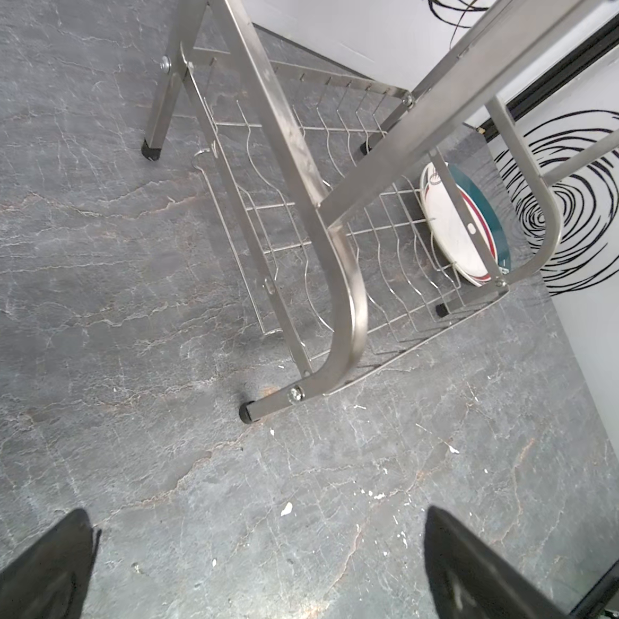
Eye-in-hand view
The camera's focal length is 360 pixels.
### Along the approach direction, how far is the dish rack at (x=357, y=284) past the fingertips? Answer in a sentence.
For the fingertips to be even with the dish rack at (x=357, y=284), the arm must advance 3.7 inches.

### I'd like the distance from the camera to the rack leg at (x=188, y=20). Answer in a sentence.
The camera is separated from the rack leg at (x=188, y=20) by 8.6 inches.

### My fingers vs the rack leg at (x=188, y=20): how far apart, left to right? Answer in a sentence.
Taken left-right from the claw, the rack leg at (x=188, y=20) is located 1.6 inches to the left.

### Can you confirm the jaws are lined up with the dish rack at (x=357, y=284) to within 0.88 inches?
no

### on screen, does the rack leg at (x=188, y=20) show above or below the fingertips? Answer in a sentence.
The rack leg at (x=188, y=20) appears above the fingertips in the frame.

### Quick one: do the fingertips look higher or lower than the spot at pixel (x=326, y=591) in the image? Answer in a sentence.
The fingertips are higher in the image.

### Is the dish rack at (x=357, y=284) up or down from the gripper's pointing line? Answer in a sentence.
In the gripper frame, pointing straight at the dish rack at (x=357, y=284) requires the gripper to move up.

